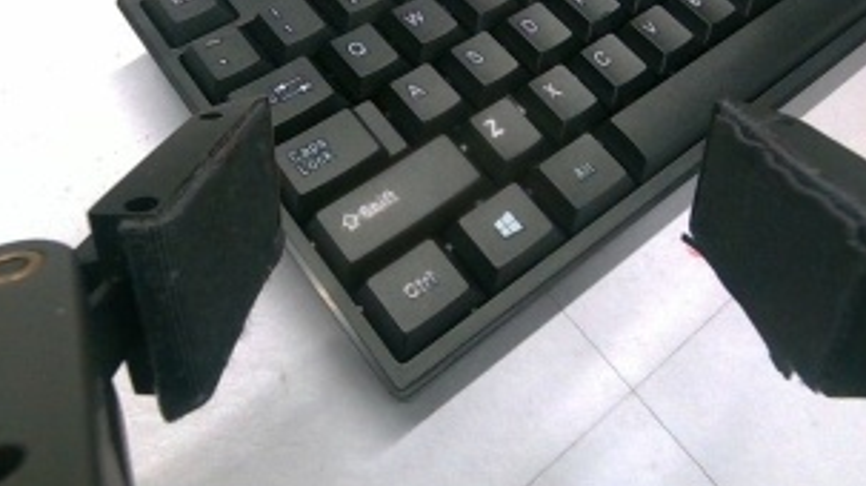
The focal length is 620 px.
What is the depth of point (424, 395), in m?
0.134
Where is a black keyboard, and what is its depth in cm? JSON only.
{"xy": [493, 30], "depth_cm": 16.8}
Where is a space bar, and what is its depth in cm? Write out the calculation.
Pixel: (658, 127)
Edges: (731, 39), (765, 88)
Span in the image = sqrt((765 - 731)^2 + (88 - 39)^2) = 60 px
Actual span: about 1.6 cm
Distance from the camera = focal length * actual span / span in the image = 620 * 1.6 / 60 = 16.5 cm
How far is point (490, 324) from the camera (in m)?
0.129
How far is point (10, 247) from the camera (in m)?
0.073
